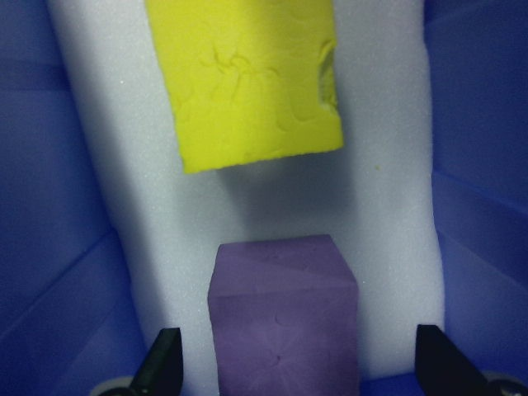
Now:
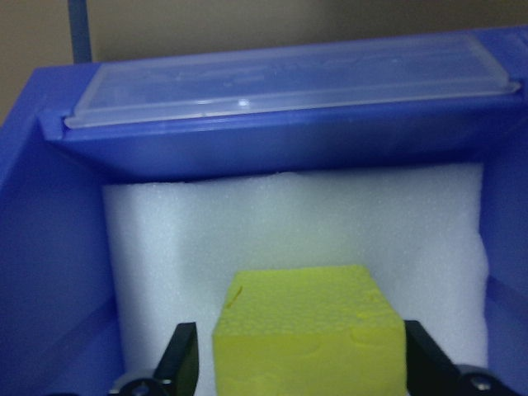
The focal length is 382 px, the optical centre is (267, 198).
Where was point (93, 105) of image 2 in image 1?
out of view
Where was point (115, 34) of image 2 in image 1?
out of view
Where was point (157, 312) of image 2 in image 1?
[109, 84]
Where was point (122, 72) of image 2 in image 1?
out of view
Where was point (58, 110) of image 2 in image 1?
out of view
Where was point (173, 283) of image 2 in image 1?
[121, 51]
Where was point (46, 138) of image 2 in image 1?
out of view
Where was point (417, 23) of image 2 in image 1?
out of view
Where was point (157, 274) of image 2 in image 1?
[103, 43]
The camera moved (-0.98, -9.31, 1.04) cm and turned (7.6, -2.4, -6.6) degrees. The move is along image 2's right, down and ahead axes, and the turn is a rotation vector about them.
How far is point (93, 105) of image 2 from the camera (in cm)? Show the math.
In image 1: out of view, so can't triangulate
Depth by eye: about 13.9 cm
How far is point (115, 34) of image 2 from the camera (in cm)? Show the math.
In image 1: out of view, so can't triangulate
Depth by eye: about 19.8 cm
